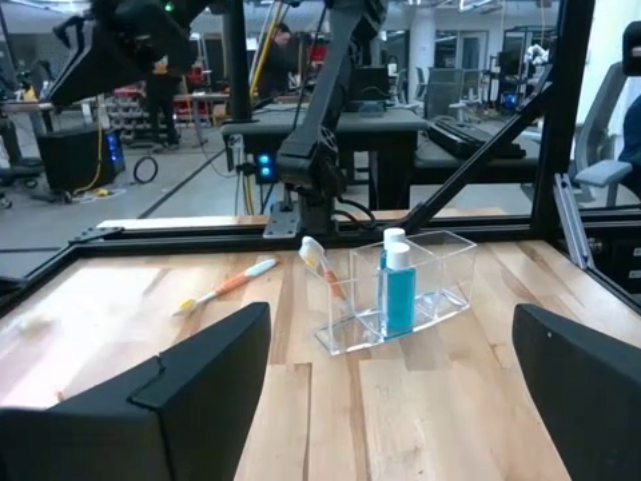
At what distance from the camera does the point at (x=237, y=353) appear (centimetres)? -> About 8.5 cm.
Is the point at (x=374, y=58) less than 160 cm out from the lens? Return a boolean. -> True
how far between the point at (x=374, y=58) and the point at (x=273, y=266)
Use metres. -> About 0.760 m.
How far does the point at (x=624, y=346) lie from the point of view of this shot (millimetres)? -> About 75 mm.
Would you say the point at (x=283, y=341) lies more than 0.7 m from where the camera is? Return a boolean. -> False
